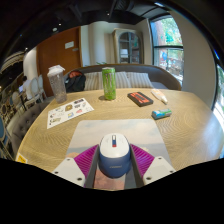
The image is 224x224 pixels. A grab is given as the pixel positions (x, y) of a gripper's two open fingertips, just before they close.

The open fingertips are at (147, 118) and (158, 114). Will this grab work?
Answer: No

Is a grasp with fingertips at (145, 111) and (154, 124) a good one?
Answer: No

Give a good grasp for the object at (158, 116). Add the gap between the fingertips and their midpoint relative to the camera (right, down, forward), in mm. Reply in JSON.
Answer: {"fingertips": [[149, 110], [158, 122]], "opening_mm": 78, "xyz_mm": [154, 16, 297]}

